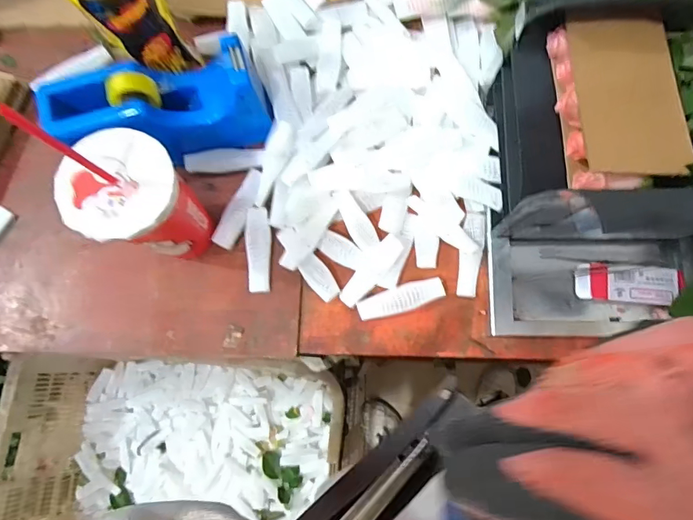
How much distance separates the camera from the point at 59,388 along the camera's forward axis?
109.7 cm

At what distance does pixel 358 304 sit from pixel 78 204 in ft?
0.838

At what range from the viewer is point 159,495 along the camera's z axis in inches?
42.25

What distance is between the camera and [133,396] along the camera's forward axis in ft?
3.896

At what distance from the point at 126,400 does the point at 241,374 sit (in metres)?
0.317

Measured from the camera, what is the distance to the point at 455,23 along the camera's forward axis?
52.5 centimetres

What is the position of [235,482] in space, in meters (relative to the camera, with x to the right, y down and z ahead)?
(-0.263, 0.534, 1.075)

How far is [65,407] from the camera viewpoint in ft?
3.659

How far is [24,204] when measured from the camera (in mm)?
533

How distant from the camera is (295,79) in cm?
50.4

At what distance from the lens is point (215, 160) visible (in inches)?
20.70

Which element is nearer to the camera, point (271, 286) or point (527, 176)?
point (527, 176)

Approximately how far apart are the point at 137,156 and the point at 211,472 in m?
0.933

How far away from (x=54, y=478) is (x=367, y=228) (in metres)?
1.083

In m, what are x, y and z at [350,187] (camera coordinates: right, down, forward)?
(0.006, -0.075, 0.476)

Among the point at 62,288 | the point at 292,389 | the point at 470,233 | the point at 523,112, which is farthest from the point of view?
the point at 292,389

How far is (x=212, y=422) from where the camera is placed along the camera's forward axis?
110.1cm

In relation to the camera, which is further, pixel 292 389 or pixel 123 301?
pixel 292 389

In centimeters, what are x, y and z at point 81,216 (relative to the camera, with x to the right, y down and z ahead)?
(-20.3, -3.3, 36.5)

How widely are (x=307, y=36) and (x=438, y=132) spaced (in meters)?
0.199

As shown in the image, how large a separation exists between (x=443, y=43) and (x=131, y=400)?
3.594 feet

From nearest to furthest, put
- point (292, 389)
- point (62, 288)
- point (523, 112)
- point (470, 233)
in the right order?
point (523, 112), point (470, 233), point (62, 288), point (292, 389)

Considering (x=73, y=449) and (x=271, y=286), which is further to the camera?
(x=73, y=449)
